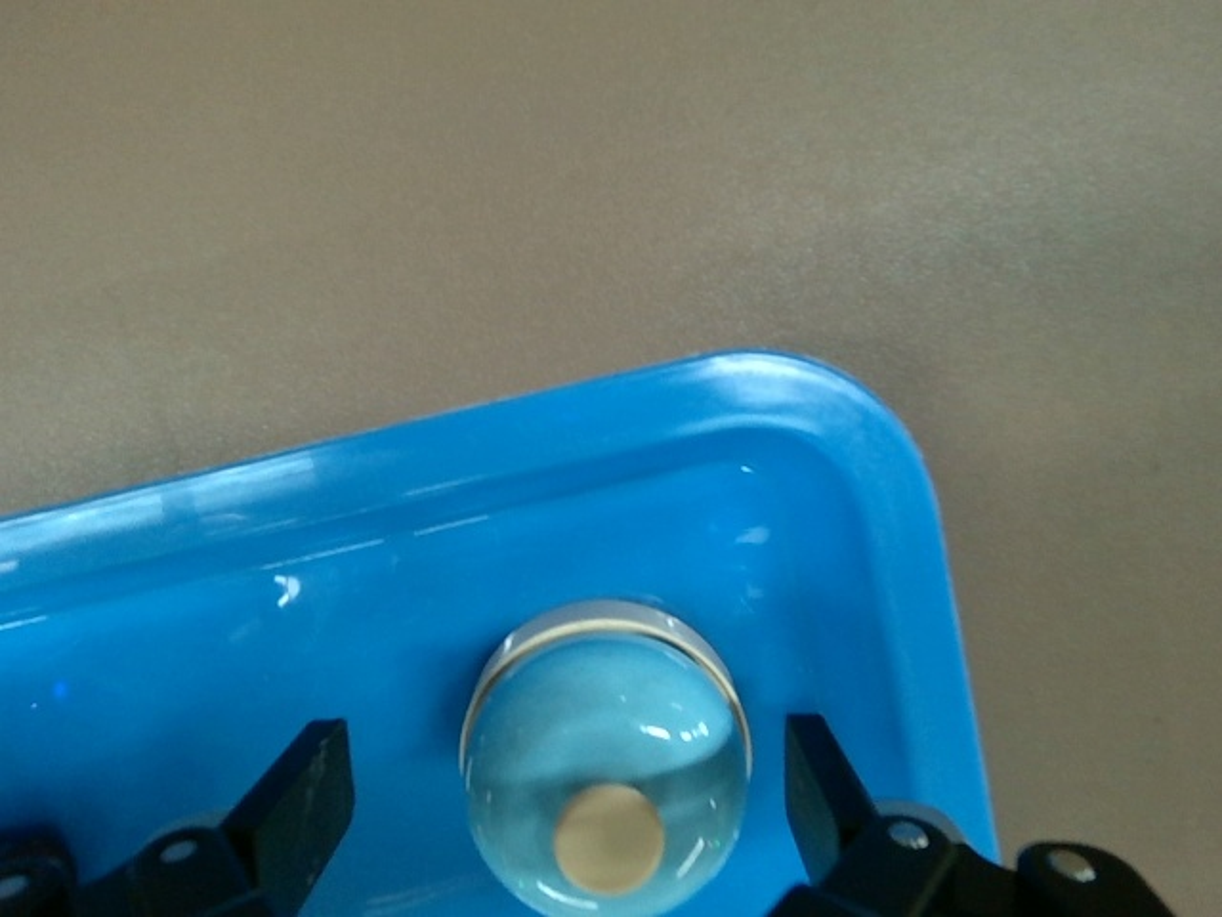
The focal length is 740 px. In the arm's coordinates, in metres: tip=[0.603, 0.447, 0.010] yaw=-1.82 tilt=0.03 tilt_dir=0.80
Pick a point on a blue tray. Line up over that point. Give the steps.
Blue tray: at (193, 616)
Where the gripper would land: (566, 730)
Offset right in the picture: about -0.086 m
Offset up in the picture: about 0.026 m
Picture right, in the arm's axes = (cos(yaw), sin(yaw)) = (cos(-1.82), sin(-1.82)) = (-0.247, -0.969)
Picture up, in the arm's axes = (-sin(yaw), cos(yaw)) = (0.969, -0.247)
Move = offset right * picture right + offset up * picture up = -0.086 * (-0.247, -0.969) + 0.026 * (0.969, -0.247) = (0.046, 0.077) m
Goal = tip + move = (0.603, 0.447) + (0.046, 0.077) = (0.649, 0.524) m
Length of the move = sqrt(0.046^2 + 0.077^2) = 0.090 m
Lined up before the move (within 0.02 m)? 0.090 >= 0.02, so no
